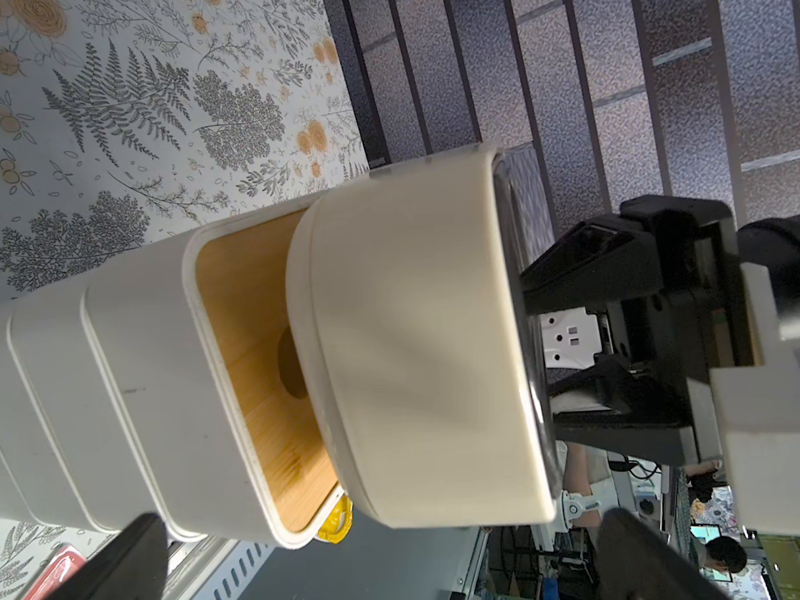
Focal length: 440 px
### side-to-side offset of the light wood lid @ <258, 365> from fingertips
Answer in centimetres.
4.5 centimetres left.

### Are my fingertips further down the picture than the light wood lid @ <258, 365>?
Yes.

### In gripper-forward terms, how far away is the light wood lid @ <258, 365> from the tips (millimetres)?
73 millimetres.

